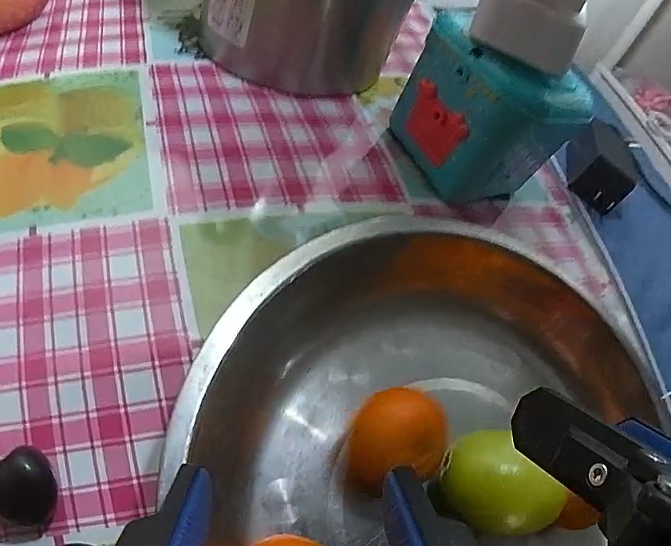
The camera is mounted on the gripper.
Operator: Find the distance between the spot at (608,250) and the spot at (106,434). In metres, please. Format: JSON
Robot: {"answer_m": 0.325}
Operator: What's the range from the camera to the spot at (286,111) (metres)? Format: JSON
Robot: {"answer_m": 0.274}
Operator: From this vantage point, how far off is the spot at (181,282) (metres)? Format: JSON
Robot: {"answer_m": 0.196}
